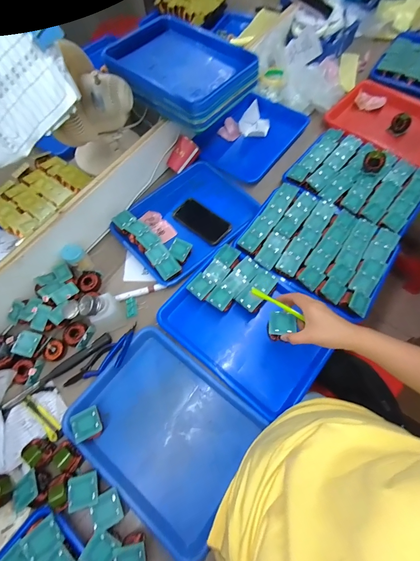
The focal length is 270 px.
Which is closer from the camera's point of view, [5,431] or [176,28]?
[5,431]

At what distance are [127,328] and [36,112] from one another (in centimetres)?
46.9

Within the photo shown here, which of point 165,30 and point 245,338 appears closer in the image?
point 245,338

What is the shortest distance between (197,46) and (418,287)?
54.54 inches

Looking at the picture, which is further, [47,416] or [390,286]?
[390,286]

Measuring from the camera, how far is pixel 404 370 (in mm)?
357

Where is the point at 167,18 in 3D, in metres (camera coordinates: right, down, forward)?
(-0.119, -0.726, 0.760)

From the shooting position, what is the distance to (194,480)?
1.588 ft

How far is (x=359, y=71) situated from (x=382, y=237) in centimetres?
83.2

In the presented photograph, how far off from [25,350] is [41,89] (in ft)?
1.650

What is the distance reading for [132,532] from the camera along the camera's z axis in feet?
1.511

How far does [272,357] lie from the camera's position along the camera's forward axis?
1.824ft

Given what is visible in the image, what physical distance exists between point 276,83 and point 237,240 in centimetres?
66.4

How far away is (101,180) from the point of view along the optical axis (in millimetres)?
624

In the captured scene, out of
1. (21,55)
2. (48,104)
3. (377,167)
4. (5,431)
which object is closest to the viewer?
(21,55)

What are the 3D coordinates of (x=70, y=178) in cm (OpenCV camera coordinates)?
(-37.5, -27.3, 73.8)

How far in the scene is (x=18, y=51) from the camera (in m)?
0.200

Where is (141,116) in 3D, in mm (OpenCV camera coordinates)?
(-211, -501, 837)

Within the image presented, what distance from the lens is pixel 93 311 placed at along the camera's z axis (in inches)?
20.86

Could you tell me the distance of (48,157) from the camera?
0.783m

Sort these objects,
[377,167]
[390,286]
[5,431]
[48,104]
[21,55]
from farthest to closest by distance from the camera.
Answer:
1. [390,286]
2. [377,167]
3. [5,431]
4. [48,104]
5. [21,55]

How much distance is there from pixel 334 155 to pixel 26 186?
0.840 m

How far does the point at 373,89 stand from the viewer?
93.3 cm
